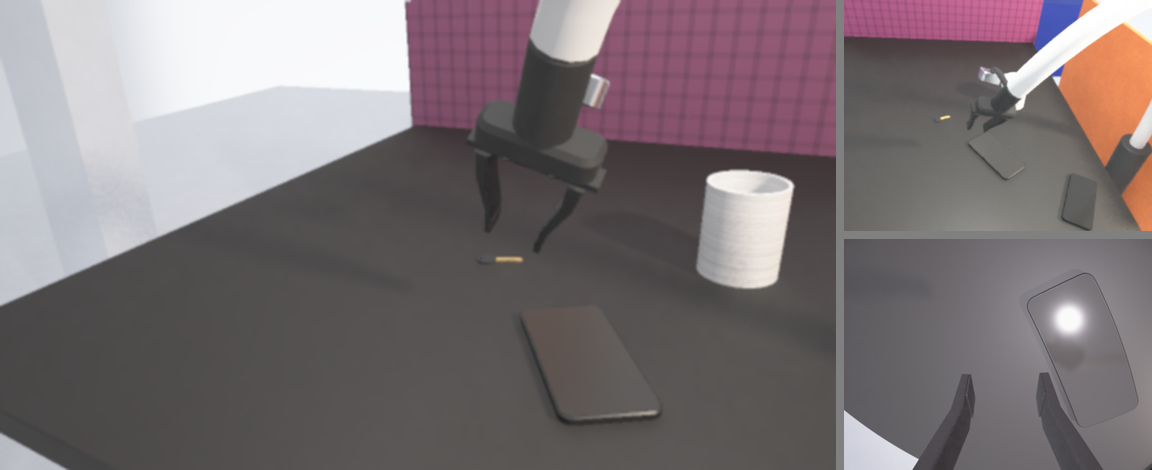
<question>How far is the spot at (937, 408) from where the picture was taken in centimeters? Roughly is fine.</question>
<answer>~28 centimeters</answer>
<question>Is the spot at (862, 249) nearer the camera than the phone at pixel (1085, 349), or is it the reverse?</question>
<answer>the phone at pixel (1085, 349)</answer>
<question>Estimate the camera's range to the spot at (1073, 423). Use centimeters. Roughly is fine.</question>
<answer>~21 centimeters</answer>
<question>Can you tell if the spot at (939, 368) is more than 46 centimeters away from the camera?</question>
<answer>no</answer>
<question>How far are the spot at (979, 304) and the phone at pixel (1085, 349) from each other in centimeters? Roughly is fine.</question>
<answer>~13 centimeters</answer>
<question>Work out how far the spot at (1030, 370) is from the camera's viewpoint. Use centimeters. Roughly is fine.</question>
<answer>~22 centimeters</answer>
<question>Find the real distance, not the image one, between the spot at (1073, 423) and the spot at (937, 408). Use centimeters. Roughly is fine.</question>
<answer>~19 centimeters</answer>
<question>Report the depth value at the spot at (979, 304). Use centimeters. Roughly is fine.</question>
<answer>~22 centimeters</answer>
